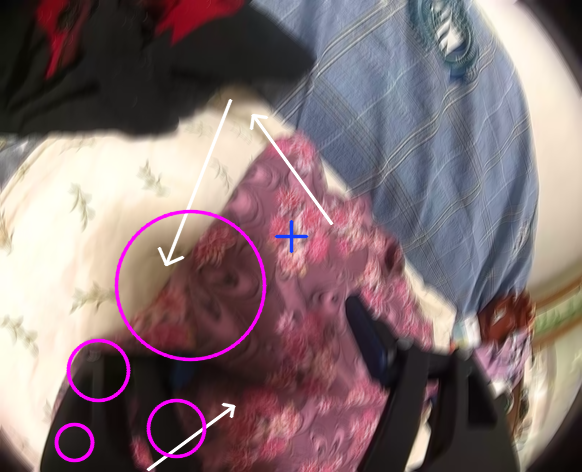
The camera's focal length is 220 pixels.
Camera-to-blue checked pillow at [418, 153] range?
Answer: 259 millimeters.
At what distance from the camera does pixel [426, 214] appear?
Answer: 316 millimeters.
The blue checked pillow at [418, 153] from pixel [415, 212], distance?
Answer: 99 millimeters.
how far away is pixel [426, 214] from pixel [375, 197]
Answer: 107 millimeters.
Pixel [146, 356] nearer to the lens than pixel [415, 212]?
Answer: Yes.
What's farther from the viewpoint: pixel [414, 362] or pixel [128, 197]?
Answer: Pixel [128, 197].
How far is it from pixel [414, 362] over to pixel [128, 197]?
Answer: 160 millimeters.
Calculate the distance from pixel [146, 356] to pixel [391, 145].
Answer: 320 millimeters.
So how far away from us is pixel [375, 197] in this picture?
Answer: 301 millimeters.
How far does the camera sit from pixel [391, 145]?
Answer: 254 millimeters.
